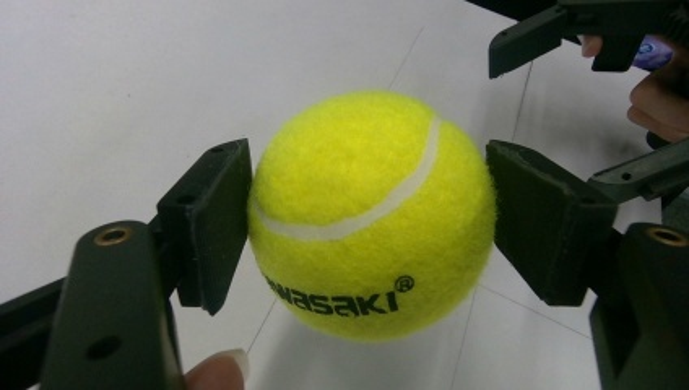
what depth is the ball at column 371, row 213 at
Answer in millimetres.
64
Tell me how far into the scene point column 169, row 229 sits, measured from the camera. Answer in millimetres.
72
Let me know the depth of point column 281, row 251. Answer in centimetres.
7.1
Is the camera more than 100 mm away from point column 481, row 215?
no
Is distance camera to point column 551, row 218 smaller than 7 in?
yes
